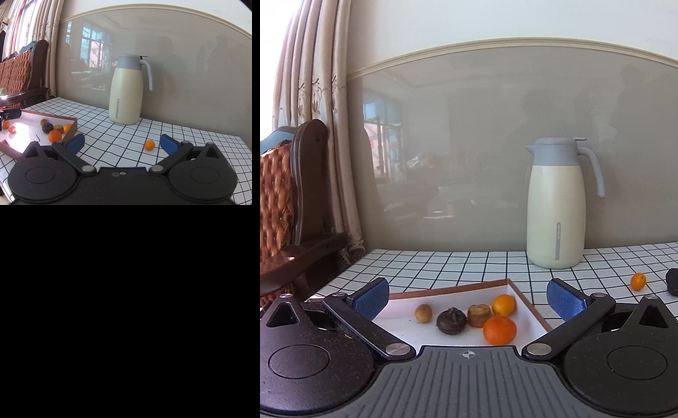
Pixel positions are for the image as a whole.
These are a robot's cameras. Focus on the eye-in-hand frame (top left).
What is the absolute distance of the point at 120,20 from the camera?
479 mm

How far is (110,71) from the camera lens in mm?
576

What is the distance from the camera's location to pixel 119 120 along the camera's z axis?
1.510 feet

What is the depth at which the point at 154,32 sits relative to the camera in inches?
17.61

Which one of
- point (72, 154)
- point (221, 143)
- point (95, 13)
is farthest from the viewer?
point (95, 13)

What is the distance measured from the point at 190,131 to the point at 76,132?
0.47 m

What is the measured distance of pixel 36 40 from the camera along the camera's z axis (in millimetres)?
611

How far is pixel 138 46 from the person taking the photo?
0.49 m

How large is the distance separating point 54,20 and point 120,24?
509 mm

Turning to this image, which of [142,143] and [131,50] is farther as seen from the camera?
[131,50]

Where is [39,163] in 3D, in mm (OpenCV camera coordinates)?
(-49, 33, 50)

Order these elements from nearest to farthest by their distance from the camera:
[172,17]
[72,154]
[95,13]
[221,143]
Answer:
[72,154], [221,143], [172,17], [95,13]

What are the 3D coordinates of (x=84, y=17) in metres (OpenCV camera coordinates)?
(-0.238, -0.552, 0.531)

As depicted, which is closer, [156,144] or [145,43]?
[156,144]

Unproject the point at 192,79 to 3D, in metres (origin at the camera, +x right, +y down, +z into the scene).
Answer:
(0.303, -0.123, 0.450)

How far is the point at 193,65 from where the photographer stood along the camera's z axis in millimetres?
430

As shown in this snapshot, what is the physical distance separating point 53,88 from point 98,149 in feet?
2.09

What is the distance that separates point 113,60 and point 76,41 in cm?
29.1

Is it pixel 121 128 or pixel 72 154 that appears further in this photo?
pixel 121 128

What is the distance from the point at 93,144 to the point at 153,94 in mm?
348

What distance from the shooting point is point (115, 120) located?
0.47 m

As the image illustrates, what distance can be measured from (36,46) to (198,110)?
100.2cm

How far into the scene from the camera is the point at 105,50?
0.55 m
